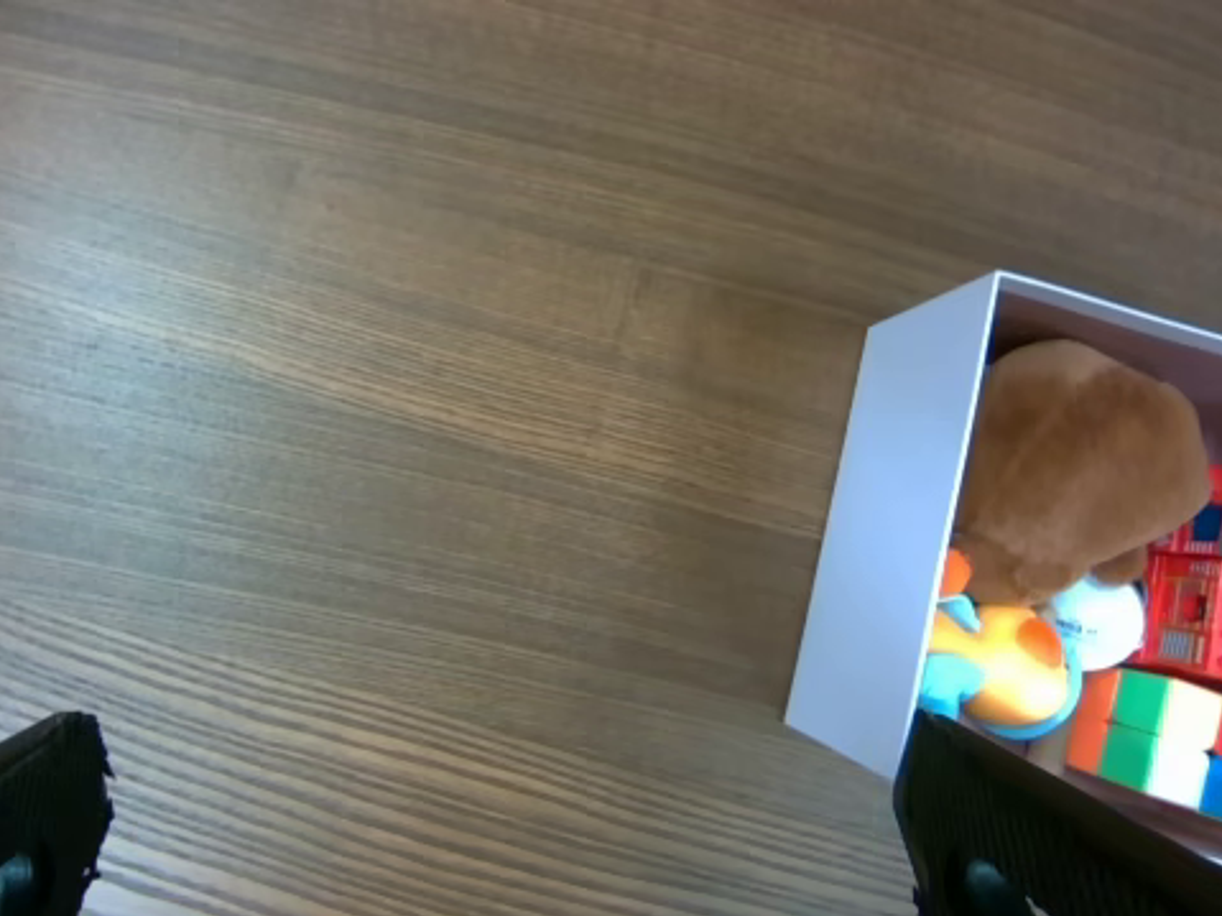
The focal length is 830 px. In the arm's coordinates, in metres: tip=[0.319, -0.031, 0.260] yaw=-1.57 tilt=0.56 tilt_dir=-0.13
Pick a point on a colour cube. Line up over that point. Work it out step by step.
Colour cube: pixel (1172, 738)
Going straight down, the gripper lands at: (451, 599)
Gap right in the picture ≈ 0.296 m
Gap up in the picture ≈ -0.053 m
Picture right, in the arm's axes = (cos(yaw), sin(yaw)) = (cos(-1.57), sin(-1.57)) = (0.001, -1.000)
Picture up, in the arm's axes = (-sin(yaw), cos(yaw)) = (1.000, 0.001)
Move = gap right × picture right + gap up × picture up = 0.296 × (0.001, -1.000) + (-0.053) × (1.000, 0.001) = (-0.053, -0.296) m
New position = tip + move = (0.319, -0.031) + (-0.053, -0.296) = (0.266, -0.327) m
Distance to move = √((-0.053)² + (-0.296)²) = 0.301 m
Lined up to begin with (within 0.02 m)? 0.301 ≥ 0.02, so no
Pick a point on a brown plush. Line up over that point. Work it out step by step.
Brown plush: pixel (1085, 473)
Going straight down, the gripper lands at: (451, 599)
Gap right in the picture ≈ 0.236 m
Gap up in the picture ≈ 0.053 m
Picture right, in the arm's axes = (cos(yaw), sin(yaw)) = (cos(-1.57), sin(-1.57)) = (0.001, -1.000)
Picture up, in the arm's axes = (-sin(yaw), cos(yaw)) = (1.000, 0.001)
Move = gap right × picture right + gap up × picture up = 0.236 × (0.001, -1.000) + 0.053 × (1.000, 0.001) = (0.053, -0.236) m
New position = tip + move = (0.319, -0.031) + (0.053, -0.236) = (0.372, -0.267) m
Distance to move = √(0.053² + (-0.236)²) = 0.242 m
Lined up to begin with (within 0.02 m)? 0.242 ≥ 0.02, so no
